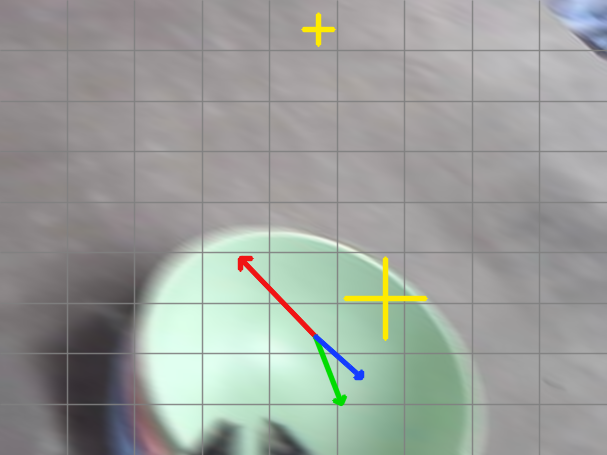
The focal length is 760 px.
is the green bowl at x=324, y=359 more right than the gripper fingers Yes.
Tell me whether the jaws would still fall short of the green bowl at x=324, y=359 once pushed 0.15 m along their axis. Yes.
